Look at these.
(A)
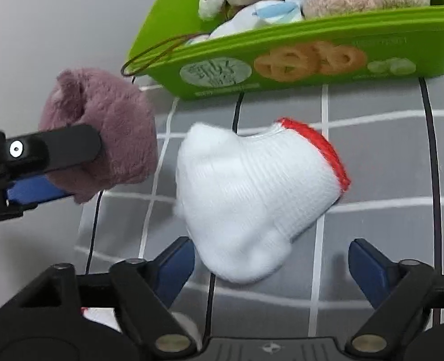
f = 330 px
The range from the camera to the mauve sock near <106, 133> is 15 centimetres.
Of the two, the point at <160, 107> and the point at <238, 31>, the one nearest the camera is the point at <238, 31>.
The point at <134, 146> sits 16 centimetres from the camera.
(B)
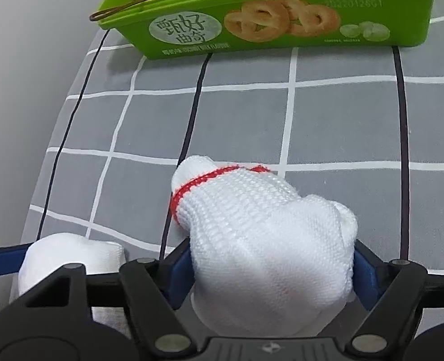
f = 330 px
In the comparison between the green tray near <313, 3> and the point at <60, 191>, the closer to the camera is the green tray near <313, 3>.
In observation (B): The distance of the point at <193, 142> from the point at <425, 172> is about 15 centimetres.
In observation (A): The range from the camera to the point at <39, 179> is 19 centimetres.
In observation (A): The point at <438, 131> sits 17 centimetres from the camera.
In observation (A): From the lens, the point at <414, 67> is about 18 centimetres away.
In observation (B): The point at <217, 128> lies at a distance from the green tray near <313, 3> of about 10 centimetres.
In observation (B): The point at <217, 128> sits 22 centimetres from the camera.
